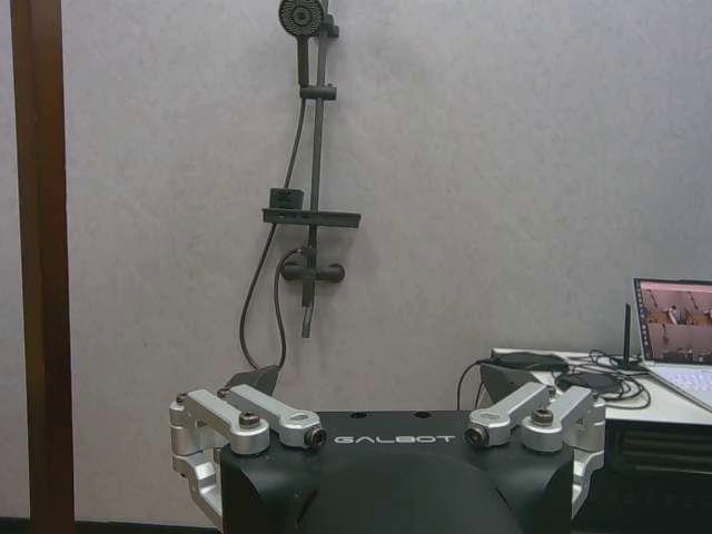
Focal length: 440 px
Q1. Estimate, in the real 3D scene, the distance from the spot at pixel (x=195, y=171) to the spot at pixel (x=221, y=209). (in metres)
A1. around 0.14 metres

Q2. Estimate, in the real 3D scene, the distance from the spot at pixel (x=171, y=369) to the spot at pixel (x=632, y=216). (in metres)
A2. around 1.49 metres

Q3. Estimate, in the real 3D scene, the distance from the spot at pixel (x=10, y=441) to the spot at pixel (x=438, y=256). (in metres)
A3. around 1.49 metres

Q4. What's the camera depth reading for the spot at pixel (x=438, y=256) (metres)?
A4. around 1.33 metres

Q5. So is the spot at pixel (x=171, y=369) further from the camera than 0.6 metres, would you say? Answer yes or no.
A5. yes

